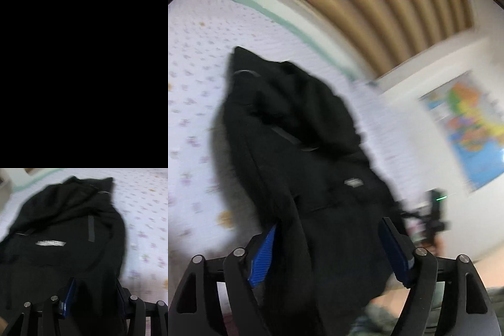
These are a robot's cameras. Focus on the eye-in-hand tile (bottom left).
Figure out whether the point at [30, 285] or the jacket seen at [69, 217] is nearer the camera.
point at [30, 285]
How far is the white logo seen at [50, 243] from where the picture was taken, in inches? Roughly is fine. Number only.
8
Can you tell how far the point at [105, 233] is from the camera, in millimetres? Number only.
167
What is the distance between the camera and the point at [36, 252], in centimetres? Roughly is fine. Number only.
21
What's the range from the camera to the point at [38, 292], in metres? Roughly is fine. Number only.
0.17
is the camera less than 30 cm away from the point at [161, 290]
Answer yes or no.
Yes
